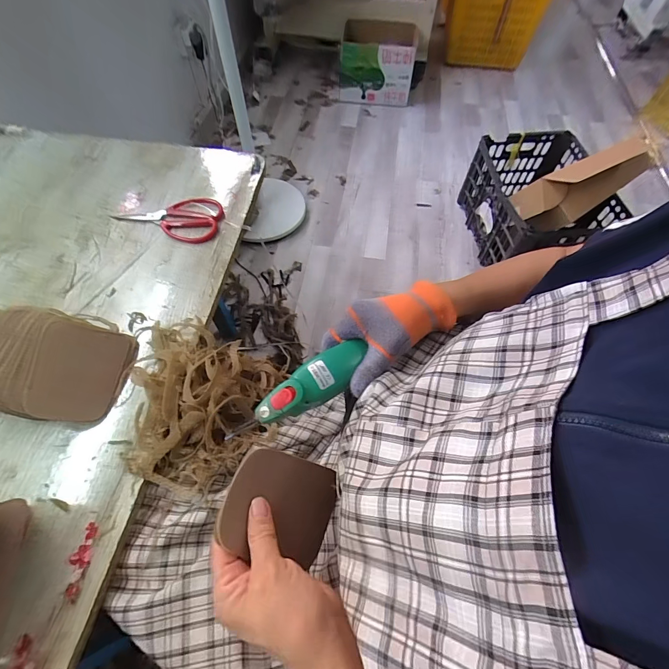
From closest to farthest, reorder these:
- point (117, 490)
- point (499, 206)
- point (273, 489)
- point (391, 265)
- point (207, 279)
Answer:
point (273, 489) < point (117, 490) < point (207, 279) < point (499, 206) < point (391, 265)

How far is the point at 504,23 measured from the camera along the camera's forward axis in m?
1.921

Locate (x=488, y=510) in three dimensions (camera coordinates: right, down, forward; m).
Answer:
(0.071, 0.082, 0.158)

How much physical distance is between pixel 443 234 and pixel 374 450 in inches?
49.31

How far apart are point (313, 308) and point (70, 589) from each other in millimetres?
889

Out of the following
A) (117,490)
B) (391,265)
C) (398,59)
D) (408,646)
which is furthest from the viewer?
(398,59)

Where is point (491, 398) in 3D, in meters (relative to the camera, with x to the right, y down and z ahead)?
(0.102, 0.041, 0.220)

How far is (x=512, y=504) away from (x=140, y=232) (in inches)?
25.57

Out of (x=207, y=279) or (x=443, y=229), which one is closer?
(x=207, y=279)

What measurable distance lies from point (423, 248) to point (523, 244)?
33.8 cm

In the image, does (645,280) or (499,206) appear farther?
(499,206)

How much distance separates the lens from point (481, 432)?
0.197m

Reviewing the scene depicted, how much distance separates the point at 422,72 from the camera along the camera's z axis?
1.746 metres

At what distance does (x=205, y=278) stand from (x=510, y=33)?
2539mm

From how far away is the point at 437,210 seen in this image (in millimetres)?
1393

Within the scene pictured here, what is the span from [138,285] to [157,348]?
129mm

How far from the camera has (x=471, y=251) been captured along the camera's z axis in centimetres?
126.4

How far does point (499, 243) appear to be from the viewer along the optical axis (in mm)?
1110

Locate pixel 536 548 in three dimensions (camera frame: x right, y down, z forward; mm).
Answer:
(80, 85, 135)

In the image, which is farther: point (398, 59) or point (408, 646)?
point (398, 59)

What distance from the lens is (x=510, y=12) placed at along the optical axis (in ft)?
6.256

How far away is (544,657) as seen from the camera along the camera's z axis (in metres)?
0.124

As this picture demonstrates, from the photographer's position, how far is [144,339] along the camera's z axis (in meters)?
0.483
